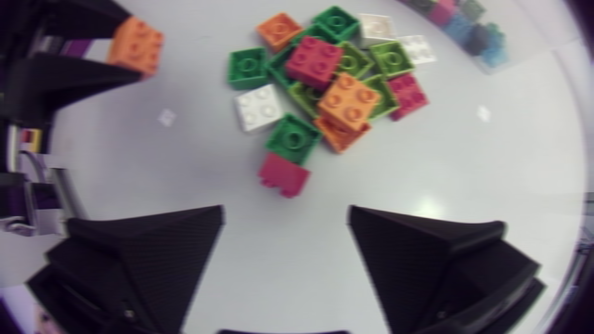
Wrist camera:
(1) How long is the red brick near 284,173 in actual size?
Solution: 3.1 cm
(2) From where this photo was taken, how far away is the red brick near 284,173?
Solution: 14.4 cm
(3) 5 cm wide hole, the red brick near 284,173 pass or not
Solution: Yes
